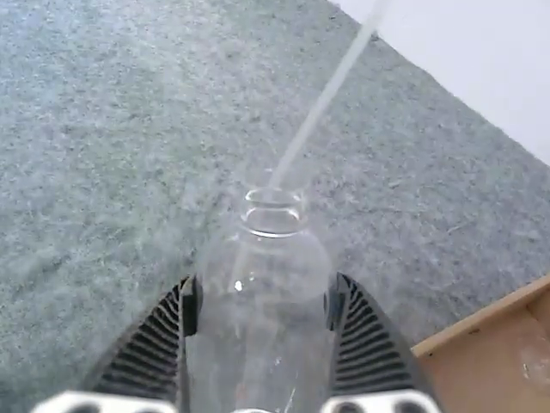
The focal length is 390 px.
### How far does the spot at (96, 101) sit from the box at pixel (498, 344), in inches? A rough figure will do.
14 inches.

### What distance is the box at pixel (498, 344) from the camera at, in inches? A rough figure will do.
10 inches.

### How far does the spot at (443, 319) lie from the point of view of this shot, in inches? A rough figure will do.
11 inches.

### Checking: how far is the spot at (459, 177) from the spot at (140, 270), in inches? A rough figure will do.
12 inches.

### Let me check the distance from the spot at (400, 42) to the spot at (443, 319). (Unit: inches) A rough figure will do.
14 inches.

